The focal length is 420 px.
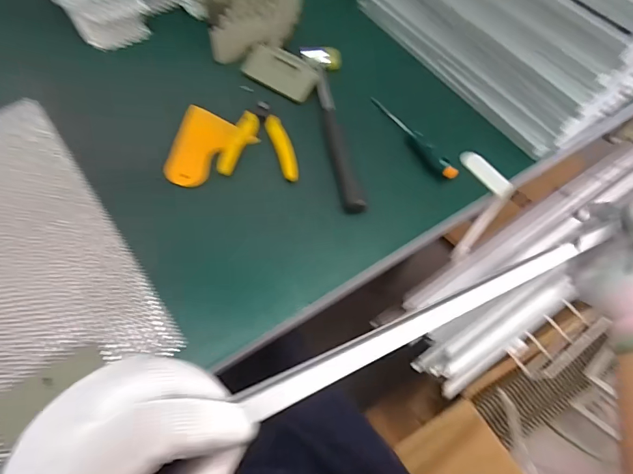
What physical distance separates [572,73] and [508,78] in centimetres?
7.3

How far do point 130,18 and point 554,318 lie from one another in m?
0.692

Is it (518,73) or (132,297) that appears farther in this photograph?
(518,73)

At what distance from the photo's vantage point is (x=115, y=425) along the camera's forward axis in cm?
15.6

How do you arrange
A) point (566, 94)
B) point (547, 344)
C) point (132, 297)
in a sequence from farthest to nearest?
point (547, 344) → point (566, 94) → point (132, 297)

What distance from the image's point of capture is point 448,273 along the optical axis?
0.578m

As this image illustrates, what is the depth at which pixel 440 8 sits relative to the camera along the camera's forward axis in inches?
20.70

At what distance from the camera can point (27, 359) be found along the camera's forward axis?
1.122ft

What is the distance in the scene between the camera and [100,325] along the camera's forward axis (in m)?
0.360

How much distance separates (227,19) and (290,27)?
94mm

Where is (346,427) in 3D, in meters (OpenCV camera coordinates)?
(0.030, 0.189, 0.420)

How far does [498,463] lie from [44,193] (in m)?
0.601

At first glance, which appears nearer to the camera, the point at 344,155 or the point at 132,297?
the point at 132,297

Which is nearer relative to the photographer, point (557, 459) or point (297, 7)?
point (297, 7)

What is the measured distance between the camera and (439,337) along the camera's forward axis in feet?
1.829

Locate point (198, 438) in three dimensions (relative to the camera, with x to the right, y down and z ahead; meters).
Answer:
(-0.044, 0.075, 0.157)

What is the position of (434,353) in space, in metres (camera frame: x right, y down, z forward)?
(0.153, 0.151, 0.549)

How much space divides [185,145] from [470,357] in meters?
0.441

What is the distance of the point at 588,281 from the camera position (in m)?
0.397

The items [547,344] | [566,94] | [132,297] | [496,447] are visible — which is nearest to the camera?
[132,297]

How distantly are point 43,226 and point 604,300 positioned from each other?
1.693ft

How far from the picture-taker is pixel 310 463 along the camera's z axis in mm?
372

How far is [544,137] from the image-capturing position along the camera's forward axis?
48.6 centimetres
